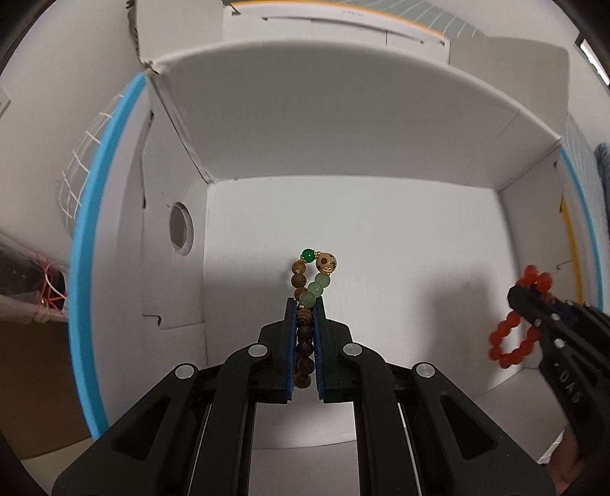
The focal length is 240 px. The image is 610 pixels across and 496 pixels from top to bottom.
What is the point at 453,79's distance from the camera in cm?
8.7

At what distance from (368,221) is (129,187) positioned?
16.5 centimetres

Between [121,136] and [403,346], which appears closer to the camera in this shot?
[121,136]

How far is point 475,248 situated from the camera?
0.185 meters

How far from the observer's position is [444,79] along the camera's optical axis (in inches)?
3.49

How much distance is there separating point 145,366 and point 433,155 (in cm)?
23.3

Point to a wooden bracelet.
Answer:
(305, 336)

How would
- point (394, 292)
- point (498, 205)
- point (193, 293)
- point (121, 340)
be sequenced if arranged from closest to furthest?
1. point (121, 340)
2. point (193, 293)
3. point (394, 292)
4. point (498, 205)

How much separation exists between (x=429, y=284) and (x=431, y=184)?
98mm

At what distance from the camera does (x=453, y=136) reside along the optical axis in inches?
5.34

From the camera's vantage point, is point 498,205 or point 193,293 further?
point 498,205

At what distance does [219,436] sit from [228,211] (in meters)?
0.162

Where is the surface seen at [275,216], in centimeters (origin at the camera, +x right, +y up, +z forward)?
(-2.2, 2.7, 17.9)

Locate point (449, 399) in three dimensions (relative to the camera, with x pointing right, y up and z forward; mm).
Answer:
(41, -41, 46)

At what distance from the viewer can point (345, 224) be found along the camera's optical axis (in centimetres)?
18.1

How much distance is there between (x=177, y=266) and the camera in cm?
12.5

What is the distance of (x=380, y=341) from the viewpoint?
16.0 centimetres

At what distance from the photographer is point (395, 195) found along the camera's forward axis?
0.192 meters

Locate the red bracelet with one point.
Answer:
(511, 340)

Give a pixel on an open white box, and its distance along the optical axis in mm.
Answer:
(381,237), 181 mm
